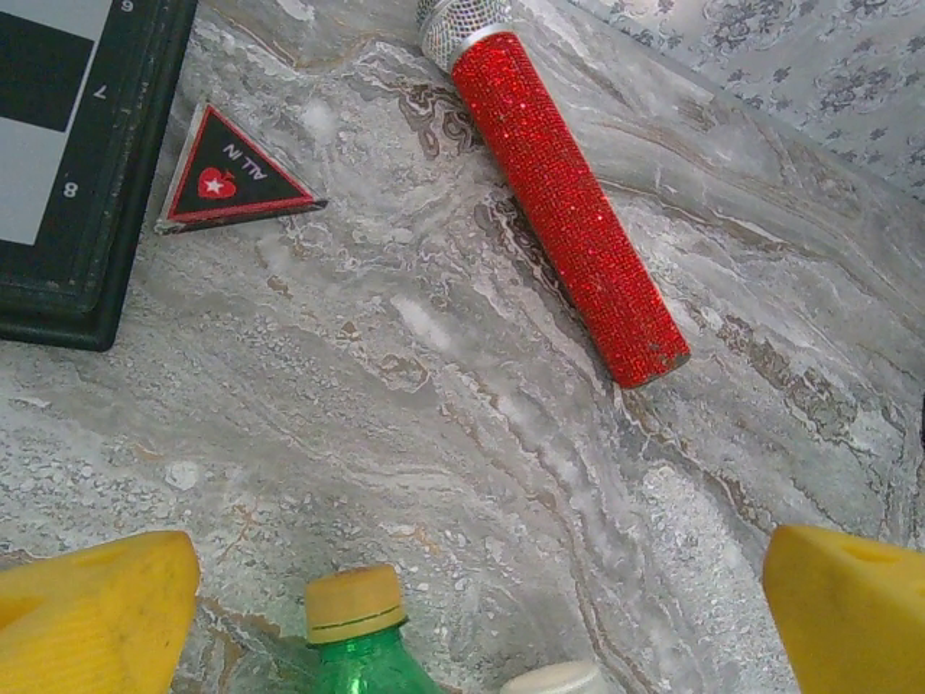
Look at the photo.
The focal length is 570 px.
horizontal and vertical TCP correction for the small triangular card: left: 103 mm, up: 33 mm
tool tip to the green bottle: 96 mm
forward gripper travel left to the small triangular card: 171 mm
